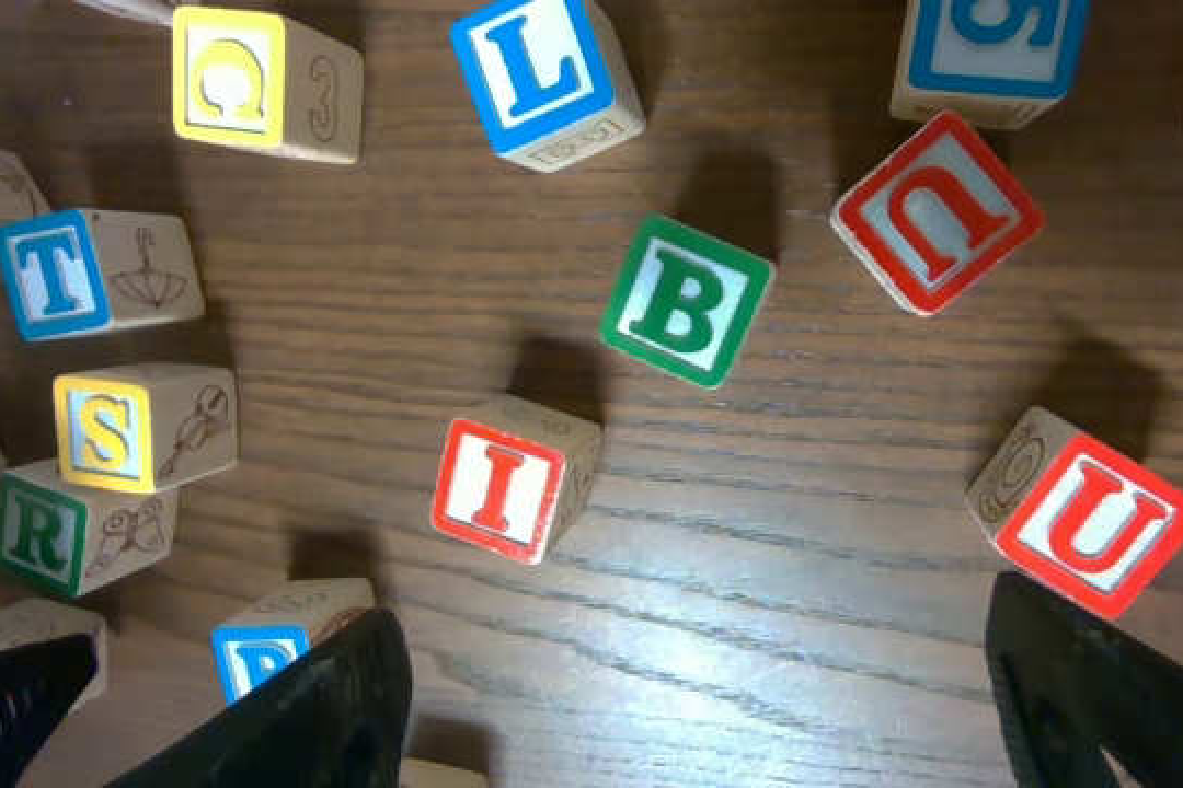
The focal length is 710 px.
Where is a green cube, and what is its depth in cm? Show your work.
Location: (693, 283)
Endpoints: (658, 366), (713, 237)
Span in the image = sqrt((713 - 658)^2 + (366 - 237)^2) = 140 px
True span ≈ 3.0 cm
Distance from the camera = focal length * true span / span in the image = 710 * 3.0 / 140 = 15.2 cm
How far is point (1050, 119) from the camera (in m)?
0.16
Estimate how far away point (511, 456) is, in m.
0.17
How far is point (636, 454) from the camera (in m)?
0.19
